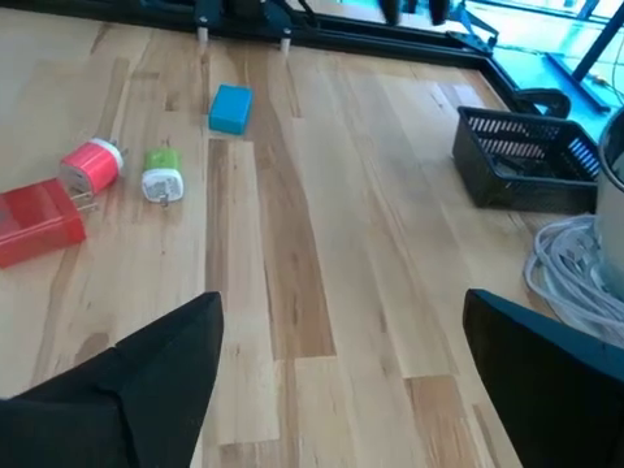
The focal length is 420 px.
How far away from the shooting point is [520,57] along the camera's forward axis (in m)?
3.039

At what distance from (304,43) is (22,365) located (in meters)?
0.504

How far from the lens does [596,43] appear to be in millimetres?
2768

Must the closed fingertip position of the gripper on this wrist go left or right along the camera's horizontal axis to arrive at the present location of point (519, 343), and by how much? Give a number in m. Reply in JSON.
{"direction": "right", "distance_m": 0.031}

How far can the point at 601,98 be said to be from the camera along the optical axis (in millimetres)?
2791

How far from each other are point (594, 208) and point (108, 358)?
0.484m

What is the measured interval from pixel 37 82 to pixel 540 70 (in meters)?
3.320

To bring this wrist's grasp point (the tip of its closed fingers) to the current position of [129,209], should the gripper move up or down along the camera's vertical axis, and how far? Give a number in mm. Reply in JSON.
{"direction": "up", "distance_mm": 37}

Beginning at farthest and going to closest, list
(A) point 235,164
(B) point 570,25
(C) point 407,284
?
(B) point 570,25, (A) point 235,164, (C) point 407,284

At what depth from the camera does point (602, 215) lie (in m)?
0.293

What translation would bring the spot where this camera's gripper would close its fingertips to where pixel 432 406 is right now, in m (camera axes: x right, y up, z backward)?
(0.068, -0.095, -0.166)

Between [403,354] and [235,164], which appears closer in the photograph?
[403,354]

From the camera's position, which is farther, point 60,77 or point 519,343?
point 60,77

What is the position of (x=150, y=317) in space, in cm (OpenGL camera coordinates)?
(-10.6, -5.5, -27.6)

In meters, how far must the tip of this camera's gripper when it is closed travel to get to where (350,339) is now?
0.196

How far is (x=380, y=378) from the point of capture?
0.281 m

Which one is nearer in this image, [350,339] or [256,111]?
[350,339]

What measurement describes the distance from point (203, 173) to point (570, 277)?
323 millimetres

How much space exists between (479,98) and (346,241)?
1.191 ft

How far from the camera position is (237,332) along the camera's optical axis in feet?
0.927

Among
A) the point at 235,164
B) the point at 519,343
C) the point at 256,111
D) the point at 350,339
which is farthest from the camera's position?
the point at 256,111

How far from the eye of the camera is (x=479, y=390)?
11.39 inches

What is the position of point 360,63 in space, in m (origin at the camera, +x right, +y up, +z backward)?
(0.068, 0.238, -0.584)

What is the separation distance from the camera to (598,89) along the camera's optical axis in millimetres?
2869

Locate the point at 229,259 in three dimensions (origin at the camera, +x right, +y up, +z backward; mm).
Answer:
(-63, -19, -320)

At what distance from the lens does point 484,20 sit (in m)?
3.182

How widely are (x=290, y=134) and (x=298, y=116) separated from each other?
0.038 m
